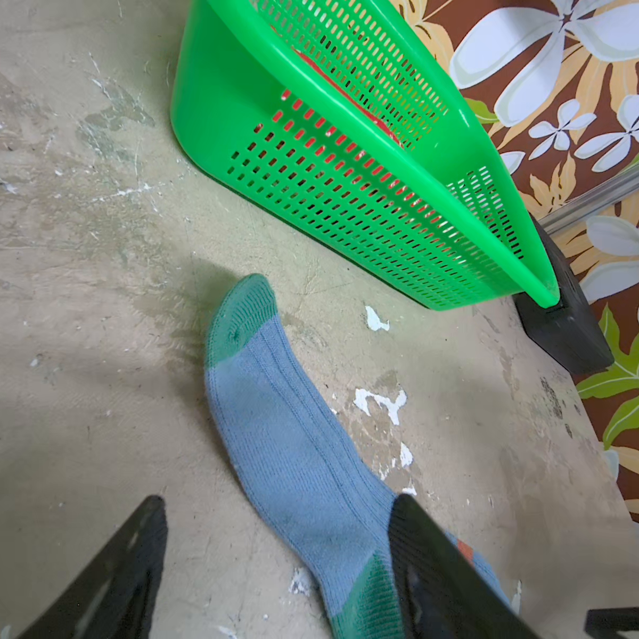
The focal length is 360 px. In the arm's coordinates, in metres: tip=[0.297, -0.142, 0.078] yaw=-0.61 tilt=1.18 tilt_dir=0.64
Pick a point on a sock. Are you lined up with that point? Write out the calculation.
Sock: at (317, 496)
Going straight down, the gripper lands at: (177, 535)
Error right in the image ≈ 0.067 m
Error up in the image ≈ 0.019 m
Image right, in the arm's axes = (cos(yaw), sin(yaw)) = (cos(-0.61), sin(-0.61)) = (0.820, -0.573)
Image up, in the arm's axes = (-sin(yaw), cos(yaw)) = (0.573, 0.820)
Move = error right × image right + error up × image up = 0.067 × (0.820, -0.573) + 0.019 × (0.573, 0.820) = (0.066, -0.023) m
Goal = tip + move = (0.297, -0.142) + (0.066, -0.023) = (0.363, -0.165) m
Distance to move = √(0.066² + (-0.023)²) = 0.070 m
Lined up (within 0.02 m)? 0.070 ≥ 0.02, so no
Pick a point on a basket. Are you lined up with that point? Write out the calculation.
Basket: at (289, 83)
Going straight down, the gripper lands at: (177, 535)
Error right in the image ≈ -0.020 m (measured in the arm's xy plane; from this camera angle, the point appears right of the landing spot)
Error up in the image ≈ 0.144 m
Image right, in the arm's axes = (cos(yaw), sin(yaw)) = (cos(-0.61), sin(-0.61)) = (0.820, -0.573)
Image up, in the arm's axes = (-sin(yaw), cos(yaw)) = (0.573, 0.820)
Move = error right × image right + error up × image up = -0.020 × (0.820, -0.573) + 0.144 × (0.573, 0.820) = (0.066, 0.130) m
Goal = tip + move = (0.297, -0.142) + (0.066, 0.130) = (0.363, -0.012) m
Distance to move = √(0.066² + 0.130²) = 0.146 m
Lined up (within 0.02 m)? 0.146 ≥ 0.02, so no
